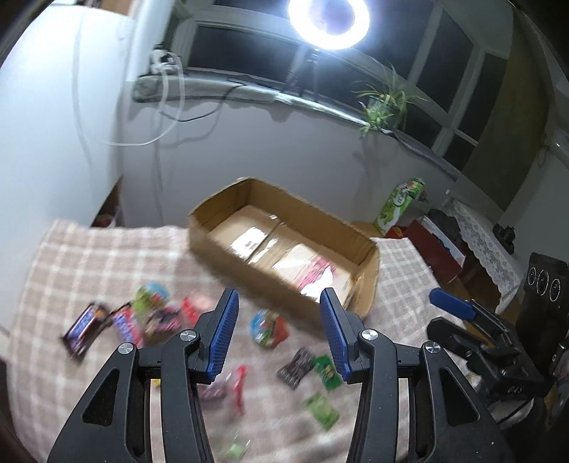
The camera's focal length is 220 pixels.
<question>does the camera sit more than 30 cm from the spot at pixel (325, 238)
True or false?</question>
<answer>True.</answer>
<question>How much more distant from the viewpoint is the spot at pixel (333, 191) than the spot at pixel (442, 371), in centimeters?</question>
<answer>Approx. 79.4 cm.</answer>
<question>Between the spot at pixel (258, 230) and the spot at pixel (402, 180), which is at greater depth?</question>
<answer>The spot at pixel (402, 180).</answer>
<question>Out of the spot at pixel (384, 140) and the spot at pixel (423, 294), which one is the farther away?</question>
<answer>The spot at pixel (384, 140).</answer>
